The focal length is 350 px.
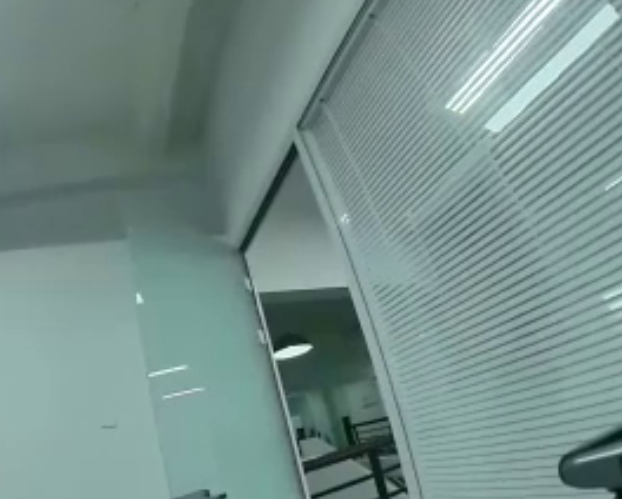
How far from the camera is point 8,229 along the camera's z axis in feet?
5.589

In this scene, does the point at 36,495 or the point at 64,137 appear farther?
the point at 64,137

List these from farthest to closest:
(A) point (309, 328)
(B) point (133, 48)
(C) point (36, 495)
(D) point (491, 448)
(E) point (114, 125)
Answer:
(A) point (309, 328), (E) point (114, 125), (B) point (133, 48), (C) point (36, 495), (D) point (491, 448)

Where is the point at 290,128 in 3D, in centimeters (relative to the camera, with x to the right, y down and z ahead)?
(-7.5, -51.2, 153.1)

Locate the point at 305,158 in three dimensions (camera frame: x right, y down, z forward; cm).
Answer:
(-1.9, -36.7, 148.2)

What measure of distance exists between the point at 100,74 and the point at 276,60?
1202mm

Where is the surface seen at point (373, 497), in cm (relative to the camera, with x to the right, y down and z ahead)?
(48.7, 163.2, 201.8)

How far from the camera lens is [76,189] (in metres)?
2.044

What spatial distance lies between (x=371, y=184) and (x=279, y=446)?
130.8 cm

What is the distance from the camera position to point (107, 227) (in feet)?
6.536

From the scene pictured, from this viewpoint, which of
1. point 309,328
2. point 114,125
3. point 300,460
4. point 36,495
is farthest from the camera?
point 309,328

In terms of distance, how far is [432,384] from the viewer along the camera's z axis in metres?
0.962

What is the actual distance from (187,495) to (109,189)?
1.966m

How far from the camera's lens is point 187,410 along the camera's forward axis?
1162mm

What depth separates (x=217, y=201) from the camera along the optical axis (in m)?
2.358

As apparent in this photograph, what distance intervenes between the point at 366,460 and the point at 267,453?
1017 millimetres

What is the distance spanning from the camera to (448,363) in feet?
3.049

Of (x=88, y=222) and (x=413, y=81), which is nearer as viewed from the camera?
(x=413, y=81)

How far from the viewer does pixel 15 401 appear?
48.47 inches

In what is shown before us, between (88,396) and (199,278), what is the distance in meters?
0.823

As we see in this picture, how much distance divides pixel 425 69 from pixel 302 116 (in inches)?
22.90

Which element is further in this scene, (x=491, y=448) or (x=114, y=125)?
(x=114, y=125)

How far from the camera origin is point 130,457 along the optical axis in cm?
134.0
